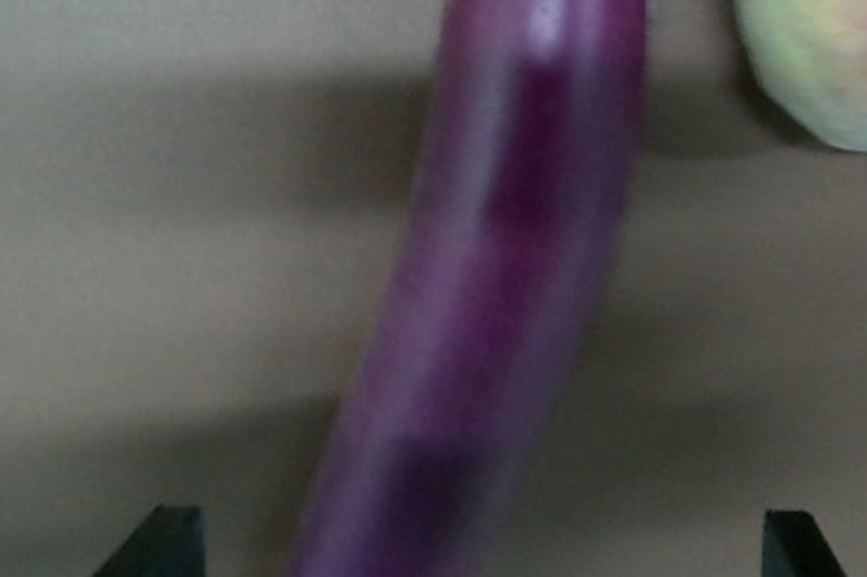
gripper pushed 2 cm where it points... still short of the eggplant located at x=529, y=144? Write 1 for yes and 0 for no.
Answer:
0
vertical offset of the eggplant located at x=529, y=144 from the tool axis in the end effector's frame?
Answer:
6.7 cm up
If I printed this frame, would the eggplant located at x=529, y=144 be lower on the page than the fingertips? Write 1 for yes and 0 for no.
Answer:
0
